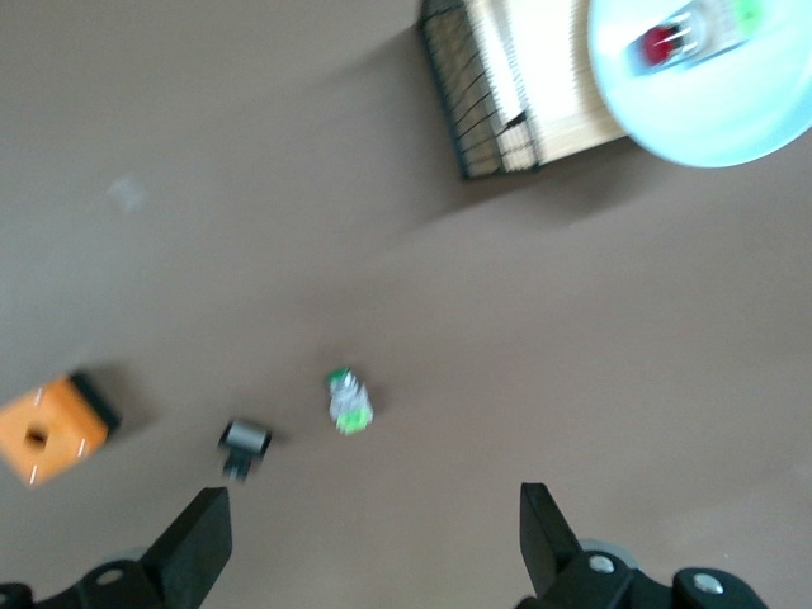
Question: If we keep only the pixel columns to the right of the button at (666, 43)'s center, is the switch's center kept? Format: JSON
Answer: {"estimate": "no"}

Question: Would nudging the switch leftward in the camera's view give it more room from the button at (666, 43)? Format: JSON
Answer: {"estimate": "yes"}

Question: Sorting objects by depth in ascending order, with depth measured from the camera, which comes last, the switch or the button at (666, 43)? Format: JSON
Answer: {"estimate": "the switch"}

